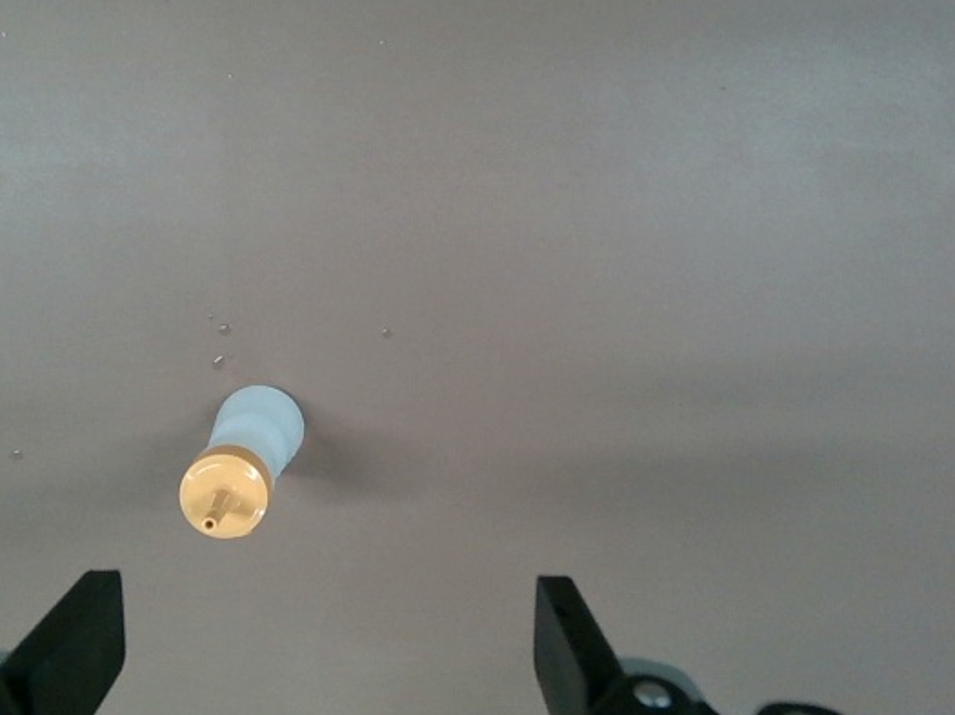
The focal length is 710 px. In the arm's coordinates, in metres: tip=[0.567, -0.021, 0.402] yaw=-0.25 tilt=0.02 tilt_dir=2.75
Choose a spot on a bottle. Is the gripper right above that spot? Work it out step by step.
Bottle: at (241, 461)
Where the gripper would land: (373, 351)
Error right in the picture ~ -0.075 m
Error up in the picture ~ -0.042 m
Picture right, in the arm's axes = (cos(yaw), sin(yaw)) = (cos(-0.25), sin(-0.25)) = (0.969, -0.247)
Picture up, in the arm's axes = (-sin(yaw), cos(yaw)) = (0.247, 0.969)
Move = error right * picture right + error up * picture up = -0.075 * (0.969, -0.247) + (-0.042) * (0.247, 0.969) = (-0.083, -0.022) m
Target = tip + move = (0.567, -0.021) + (-0.083, -0.022) = (0.484, -0.043) m
Length of the move = sqrt((-0.083)**2 + (-0.022)**2) = 0.086 m
Lined up (within 0.02 m)? 0.086 >= 0.02, so no
